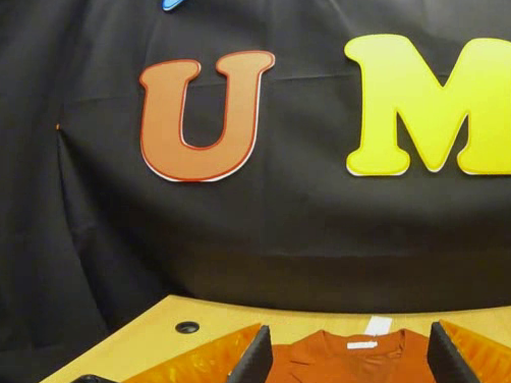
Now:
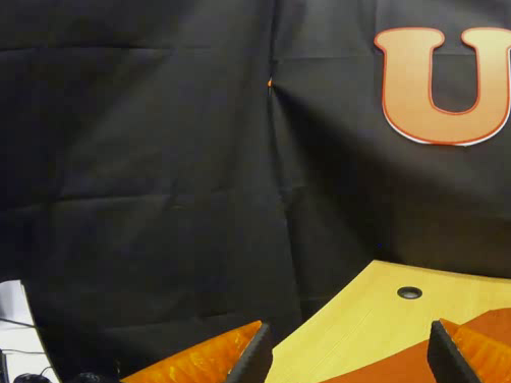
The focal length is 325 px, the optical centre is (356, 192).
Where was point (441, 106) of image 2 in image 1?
[190, 142]
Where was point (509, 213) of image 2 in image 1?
[265, 248]
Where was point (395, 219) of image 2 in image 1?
[174, 256]
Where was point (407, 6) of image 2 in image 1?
[176, 37]
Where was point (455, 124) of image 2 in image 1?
[202, 160]
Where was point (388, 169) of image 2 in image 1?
[150, 208]
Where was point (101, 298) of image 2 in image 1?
out of view
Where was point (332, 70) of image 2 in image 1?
[105, 111]
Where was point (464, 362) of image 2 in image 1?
on the gripper
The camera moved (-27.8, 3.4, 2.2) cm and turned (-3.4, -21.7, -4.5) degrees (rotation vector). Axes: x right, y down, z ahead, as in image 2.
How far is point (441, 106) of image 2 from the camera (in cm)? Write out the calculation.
In image 1: (190, 142)
Lens distortion: too large to triangulate
Depth ≈ 68.3 cm
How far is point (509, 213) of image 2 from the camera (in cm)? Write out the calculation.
In image 1: (265, 248)
Lens distortion: too large to triangulate
Depth ≈ 65.5 cm
